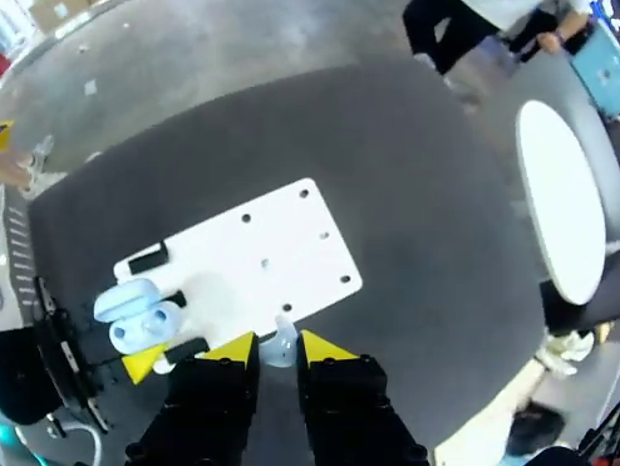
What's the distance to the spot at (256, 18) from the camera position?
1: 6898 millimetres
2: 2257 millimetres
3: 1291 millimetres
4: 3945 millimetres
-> 3
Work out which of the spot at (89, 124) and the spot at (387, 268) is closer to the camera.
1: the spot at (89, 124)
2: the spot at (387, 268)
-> 2
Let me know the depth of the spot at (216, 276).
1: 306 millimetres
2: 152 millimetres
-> 1
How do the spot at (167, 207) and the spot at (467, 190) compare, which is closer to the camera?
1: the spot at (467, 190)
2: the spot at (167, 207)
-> 2
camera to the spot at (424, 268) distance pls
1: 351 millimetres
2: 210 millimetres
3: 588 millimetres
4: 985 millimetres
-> 1
